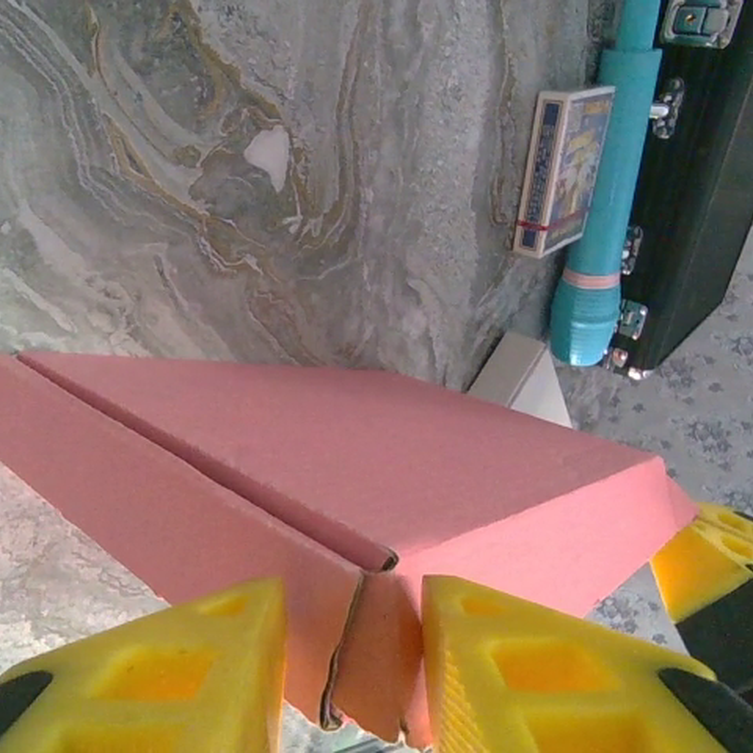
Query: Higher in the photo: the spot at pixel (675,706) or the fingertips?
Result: The fingertips
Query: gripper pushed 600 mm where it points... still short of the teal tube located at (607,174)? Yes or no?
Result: No
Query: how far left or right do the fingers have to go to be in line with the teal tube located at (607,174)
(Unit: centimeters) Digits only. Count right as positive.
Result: +15.8
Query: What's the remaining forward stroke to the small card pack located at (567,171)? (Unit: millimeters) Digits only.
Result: 287
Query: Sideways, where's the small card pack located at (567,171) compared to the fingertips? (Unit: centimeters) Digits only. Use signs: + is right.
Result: +12.1
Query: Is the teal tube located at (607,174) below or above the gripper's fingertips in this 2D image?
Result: Above
